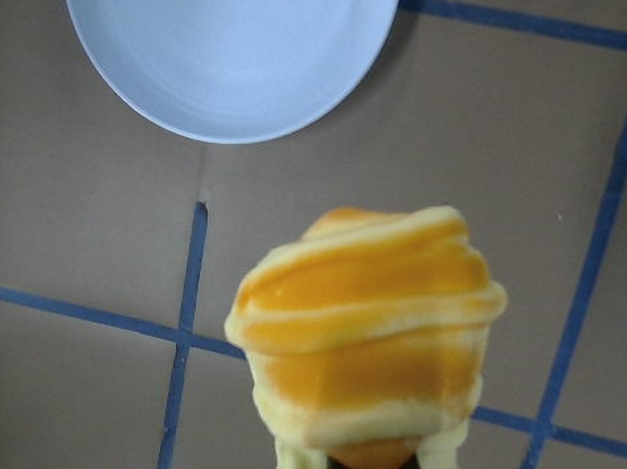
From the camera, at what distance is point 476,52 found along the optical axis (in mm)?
350

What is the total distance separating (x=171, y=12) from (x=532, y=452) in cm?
35.0

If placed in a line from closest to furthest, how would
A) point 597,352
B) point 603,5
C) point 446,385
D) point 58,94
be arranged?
point 446,385
point 603,5
point 597,352
point 58,94

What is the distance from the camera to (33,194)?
1.357 feet

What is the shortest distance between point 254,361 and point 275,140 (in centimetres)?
25.0

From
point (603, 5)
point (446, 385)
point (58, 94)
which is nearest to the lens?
point (446, 385)

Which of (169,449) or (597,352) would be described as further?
(169,449)

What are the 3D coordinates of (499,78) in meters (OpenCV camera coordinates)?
(0.105, -0.088, 0.350)

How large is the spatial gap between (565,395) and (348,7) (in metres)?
0.265

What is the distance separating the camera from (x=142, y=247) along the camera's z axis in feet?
1.331

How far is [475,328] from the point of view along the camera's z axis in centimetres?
14.5

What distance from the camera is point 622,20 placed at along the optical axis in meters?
0.334

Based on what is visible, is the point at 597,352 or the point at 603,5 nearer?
the point at 603,5

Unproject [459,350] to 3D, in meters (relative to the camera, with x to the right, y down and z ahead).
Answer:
(0.034, 0.027, 0.144)

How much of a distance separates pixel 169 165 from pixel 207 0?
0.102 metres

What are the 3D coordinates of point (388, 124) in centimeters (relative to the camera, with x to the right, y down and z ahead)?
(4.4, -6.5, 36.5)

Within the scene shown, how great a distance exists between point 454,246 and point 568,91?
0.240m

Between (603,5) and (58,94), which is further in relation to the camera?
(58,94)

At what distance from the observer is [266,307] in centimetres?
14.5

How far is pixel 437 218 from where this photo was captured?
148 millimetres

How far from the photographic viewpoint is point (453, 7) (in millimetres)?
348

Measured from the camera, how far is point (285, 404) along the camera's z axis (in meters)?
0.142

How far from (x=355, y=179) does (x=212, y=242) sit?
101mm
